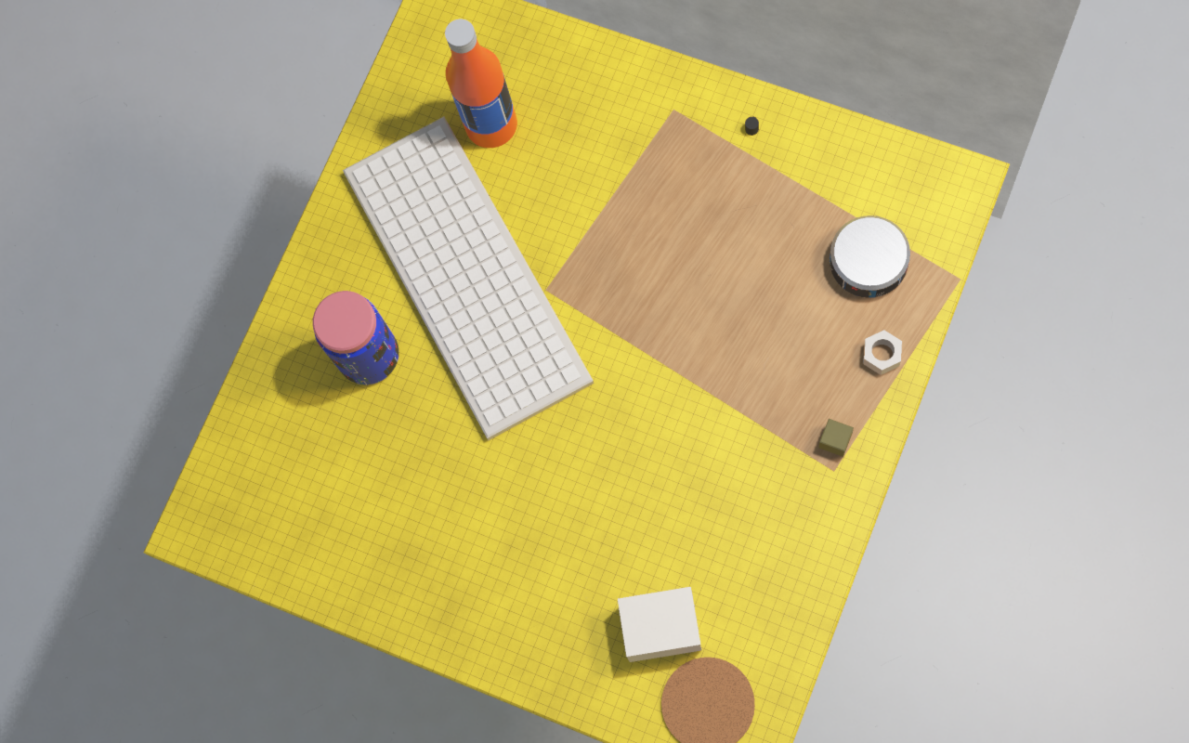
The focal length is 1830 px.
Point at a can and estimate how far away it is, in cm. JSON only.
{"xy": [869, 256], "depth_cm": 196.7}
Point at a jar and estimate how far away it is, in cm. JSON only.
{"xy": [355, 337], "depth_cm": 189.0}
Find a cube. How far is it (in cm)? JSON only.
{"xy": [836, 437], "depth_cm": 192.4}
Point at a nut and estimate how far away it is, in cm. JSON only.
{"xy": [888, 342], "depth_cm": 196.1}
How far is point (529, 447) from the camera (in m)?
1.978
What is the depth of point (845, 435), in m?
1.924
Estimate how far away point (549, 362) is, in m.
1.985
